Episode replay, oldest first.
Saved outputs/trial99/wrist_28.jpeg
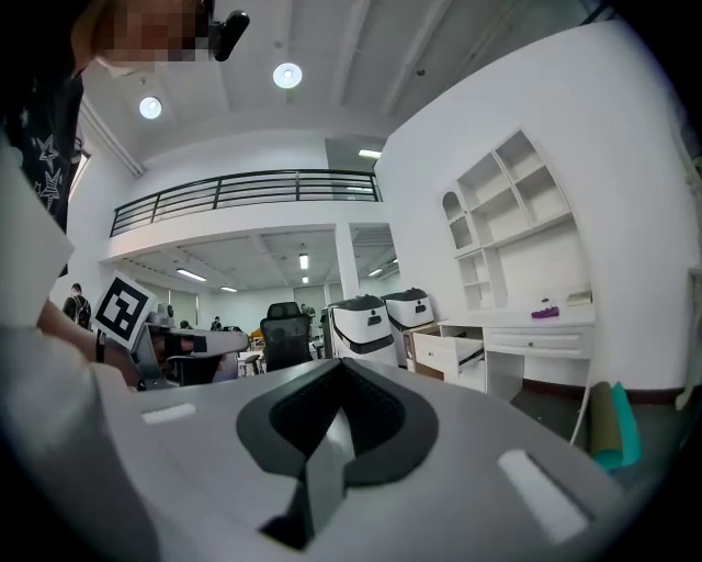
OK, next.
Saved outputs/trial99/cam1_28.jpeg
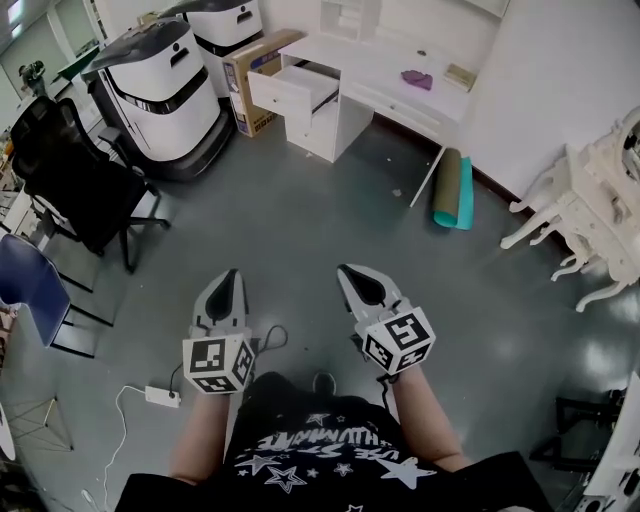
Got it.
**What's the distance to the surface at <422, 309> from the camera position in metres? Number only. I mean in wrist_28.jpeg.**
1.8

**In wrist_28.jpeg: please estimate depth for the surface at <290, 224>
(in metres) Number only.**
2.4

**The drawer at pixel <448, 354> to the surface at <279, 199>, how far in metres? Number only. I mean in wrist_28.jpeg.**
3.1

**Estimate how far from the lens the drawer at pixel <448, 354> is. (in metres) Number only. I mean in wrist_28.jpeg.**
0.8

